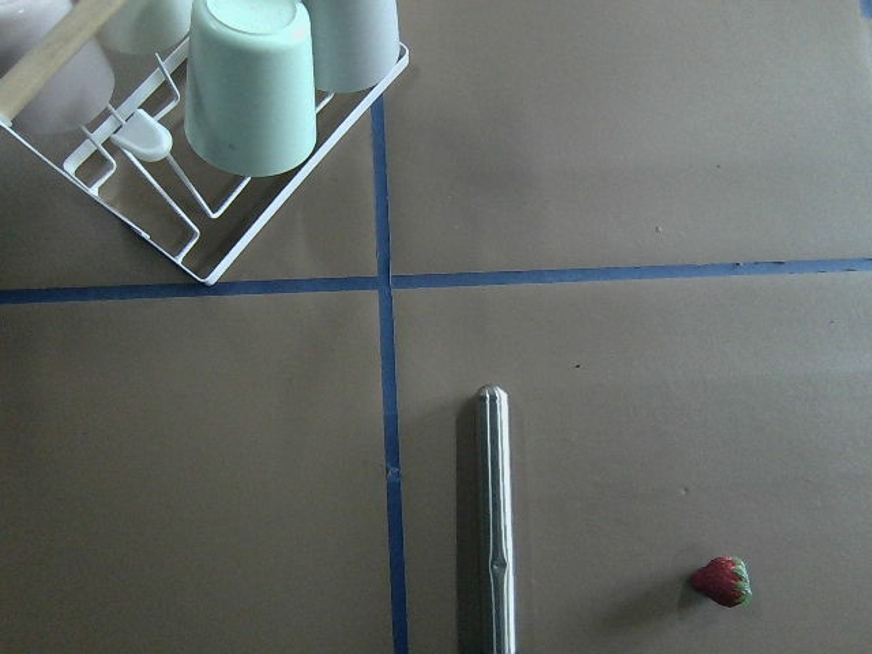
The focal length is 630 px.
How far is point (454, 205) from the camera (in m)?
0.465
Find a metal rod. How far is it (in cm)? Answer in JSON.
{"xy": [492, 418], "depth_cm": 43.0}
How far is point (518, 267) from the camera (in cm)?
46.2
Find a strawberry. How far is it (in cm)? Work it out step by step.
Pixel: (725, 582)
Opposite edges: (695, 589), (746, 576)
Apparent span = sqrt((746 - 695)^2 + (589 - 576)^2) = 53 px
Real span ≈ 3.5 cm
Distance from the camera = focal length * real span / apparent span = 630 * 3.5 / 53 = 41.6 cm
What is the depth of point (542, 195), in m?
0.471
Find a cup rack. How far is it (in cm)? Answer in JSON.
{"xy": [106, 156], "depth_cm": 43.3}
